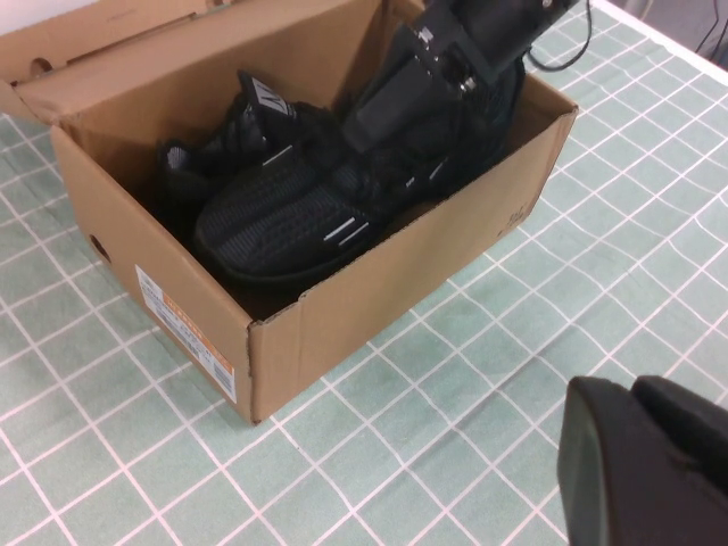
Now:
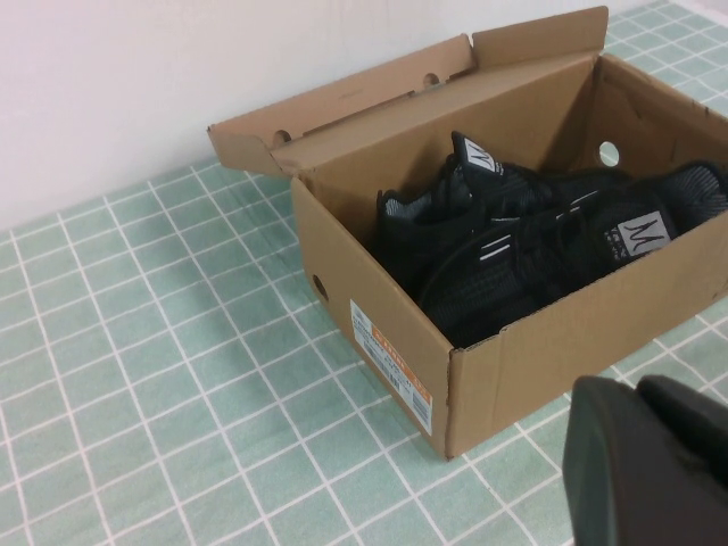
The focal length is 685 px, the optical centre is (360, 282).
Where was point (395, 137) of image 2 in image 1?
[173, 74]
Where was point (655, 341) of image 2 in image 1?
[448, 281]
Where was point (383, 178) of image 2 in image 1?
[164, 120]
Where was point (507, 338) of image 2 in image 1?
[307, 304]
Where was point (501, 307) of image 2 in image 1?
[301, 263]
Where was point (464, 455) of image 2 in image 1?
[272, 417]
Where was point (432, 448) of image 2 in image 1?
[238, 414]
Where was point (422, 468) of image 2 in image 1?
[229, 436]
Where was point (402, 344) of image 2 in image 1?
[196, 314]
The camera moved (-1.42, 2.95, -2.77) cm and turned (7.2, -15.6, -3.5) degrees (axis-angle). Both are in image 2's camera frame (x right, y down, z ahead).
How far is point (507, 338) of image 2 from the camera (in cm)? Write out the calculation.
Same point in image 1: (307, 304)
Lens distortion: small
Without the rotation = (307, 304) rotated by (-7.2, 15.6, 3.5) degrees = (492, 395)
Parallax in y = 395 - 338 = 57 px
Pixels from centre = 395 - 282 = 113 px
Depth = (focal length × move down - pixels from centre × move ahead) / parallax = (685 × 2.95 - 113 × (-2.77)) / 57 = (2020.75 - (-313.01)) / 57 = 2333.76 / 57 = 40.9 cm
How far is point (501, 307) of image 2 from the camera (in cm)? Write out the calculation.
Same point in image 1: (301, 263)
Lens distortion: small
Without the rotation = (301, 263) rotated by (-7.2, 15.6, 3.5) degrees = (488, 352)
Parallax in y = 352 - 307 = 45 px
Pixels from centre = 352 - 282 = 70 px
Depth = (focal length × move down - pixels from centre × move ahead) / parallax = (685 × 2.95 - 70 × (-2.77)) / 45 = (2020.75 - (-193.9)) / 45 = 2214.65 / 45 = 49.2 cm
